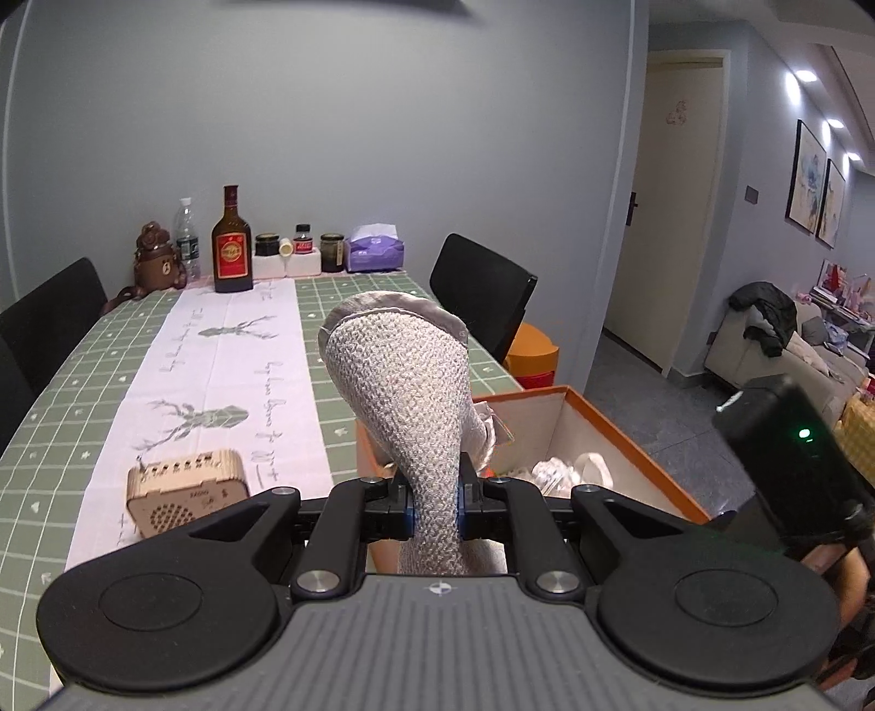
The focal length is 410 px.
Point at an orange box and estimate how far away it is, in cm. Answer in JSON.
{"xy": [614, 435], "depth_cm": 33.6}
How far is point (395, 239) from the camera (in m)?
1.07
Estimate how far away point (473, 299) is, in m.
0.86
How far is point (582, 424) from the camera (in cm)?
37.7
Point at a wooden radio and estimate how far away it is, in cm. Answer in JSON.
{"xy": [185, 487], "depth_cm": 27.3}
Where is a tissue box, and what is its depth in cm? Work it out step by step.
Location: (377, 251)
Edges: (345, 248), (404, 248)
Apparent span = 404 - 345 = 59 px
Physical span: about 15.7 cm
Depth = focal length * physical span / apparent span = 410 * 15.7 / 59 = 109.1 cm
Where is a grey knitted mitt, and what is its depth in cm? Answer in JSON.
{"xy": [403, 383], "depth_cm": 11.4}
